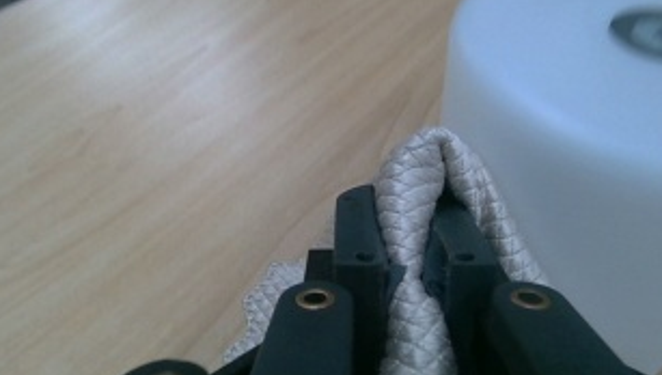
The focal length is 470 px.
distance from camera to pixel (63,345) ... 0.187 meters
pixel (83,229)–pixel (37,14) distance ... 0.238 meters
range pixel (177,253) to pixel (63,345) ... 0.056 meters
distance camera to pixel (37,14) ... 0.368 meters
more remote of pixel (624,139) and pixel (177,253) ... pixel (177,253)
